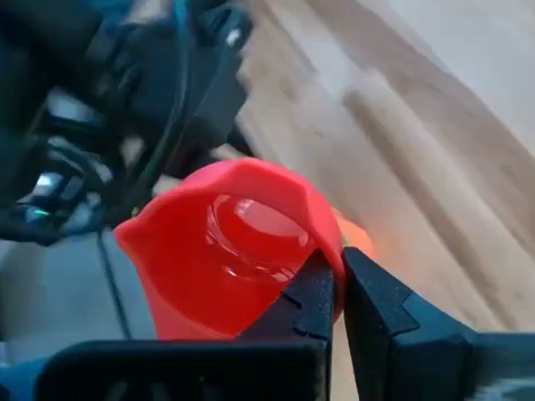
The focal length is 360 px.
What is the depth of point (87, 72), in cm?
20.0
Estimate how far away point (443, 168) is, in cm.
28.6
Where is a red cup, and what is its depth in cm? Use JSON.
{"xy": [219, 243], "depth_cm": 12.8}
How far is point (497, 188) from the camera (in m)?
0.26
